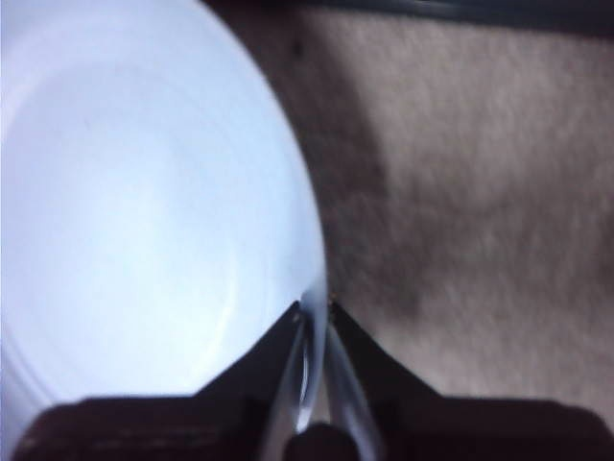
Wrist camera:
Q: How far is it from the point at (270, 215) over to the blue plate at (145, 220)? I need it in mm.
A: I'd say 52 mm.
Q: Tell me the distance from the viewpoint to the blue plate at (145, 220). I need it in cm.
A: 16.2 cm, roughly.
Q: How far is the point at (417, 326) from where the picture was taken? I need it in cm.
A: I'd say 13.1 cm.
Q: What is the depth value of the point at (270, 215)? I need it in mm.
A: 142 mm or so.
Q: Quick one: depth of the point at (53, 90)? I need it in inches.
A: The depth is 6.5 in.
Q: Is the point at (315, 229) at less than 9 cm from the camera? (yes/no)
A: No
